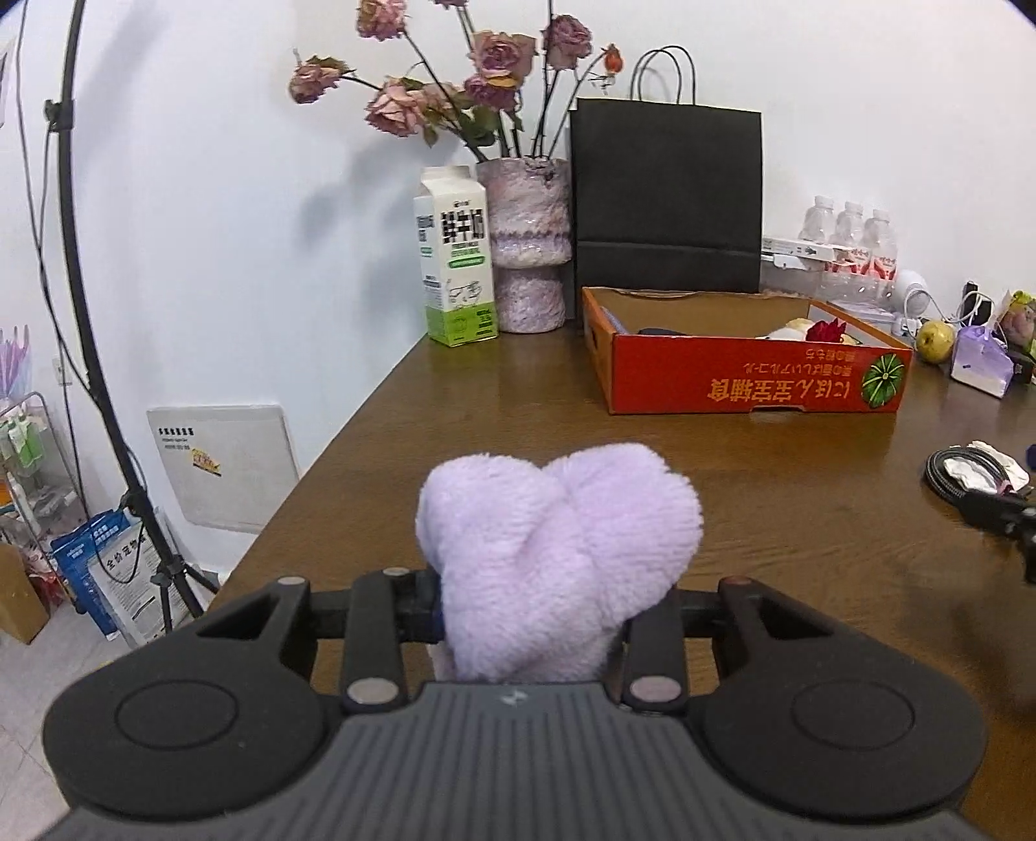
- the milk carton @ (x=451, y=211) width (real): 88 mm
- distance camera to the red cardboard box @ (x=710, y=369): 381 mm
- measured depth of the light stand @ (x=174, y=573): 587 mm
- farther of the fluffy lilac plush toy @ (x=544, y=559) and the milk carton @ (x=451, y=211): the milk carton
